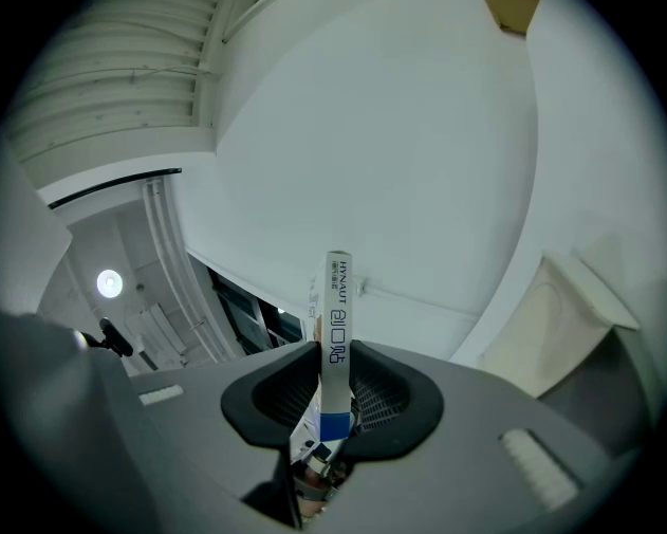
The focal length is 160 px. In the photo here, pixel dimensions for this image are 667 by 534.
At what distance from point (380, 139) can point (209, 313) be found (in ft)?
14.19

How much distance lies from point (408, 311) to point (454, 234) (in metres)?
0.35

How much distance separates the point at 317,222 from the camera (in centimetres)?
68.1

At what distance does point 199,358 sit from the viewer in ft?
10.69

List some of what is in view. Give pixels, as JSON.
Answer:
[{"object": "small package", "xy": [337, 313]}]

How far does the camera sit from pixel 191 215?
4.623 feet

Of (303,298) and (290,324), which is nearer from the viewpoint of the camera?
(303,298)

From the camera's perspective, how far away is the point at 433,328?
0.58 m

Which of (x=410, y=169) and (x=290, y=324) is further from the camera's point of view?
(x=290, y=324)

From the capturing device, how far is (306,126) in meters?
0.53

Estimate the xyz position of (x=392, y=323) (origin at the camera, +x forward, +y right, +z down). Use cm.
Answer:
(67.7, 26.4, 25.3)

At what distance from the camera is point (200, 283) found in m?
2.85

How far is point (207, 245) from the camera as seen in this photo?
4.646 ft

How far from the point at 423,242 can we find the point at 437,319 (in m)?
0.33

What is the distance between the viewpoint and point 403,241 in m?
0.53

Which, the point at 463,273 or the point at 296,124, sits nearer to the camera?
the point at 463,273

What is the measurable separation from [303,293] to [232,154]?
0.99m

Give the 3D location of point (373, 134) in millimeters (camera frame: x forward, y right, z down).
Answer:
(430, 129, -434)
